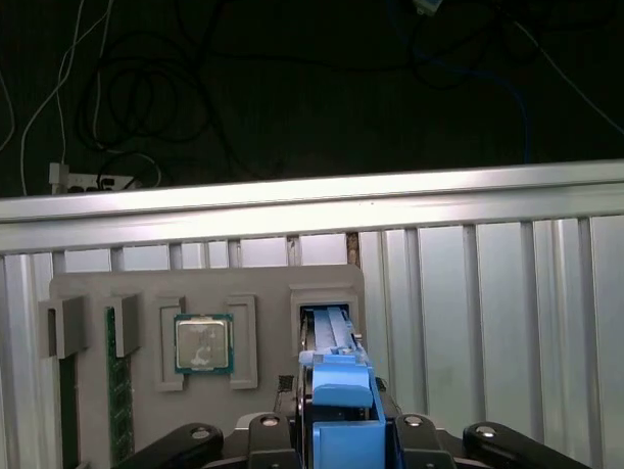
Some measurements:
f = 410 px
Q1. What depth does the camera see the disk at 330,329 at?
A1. 18.5 cm, roughly.

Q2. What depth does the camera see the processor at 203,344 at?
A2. 25.1 cm, roughly.

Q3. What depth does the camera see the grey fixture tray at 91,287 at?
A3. 26.4 cm, roughly.

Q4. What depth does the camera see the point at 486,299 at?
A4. 27.2 cm, roughly.

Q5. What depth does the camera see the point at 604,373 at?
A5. 27.2 cm, roughly.

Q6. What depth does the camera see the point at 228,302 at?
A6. 25.4 cm, roughly.

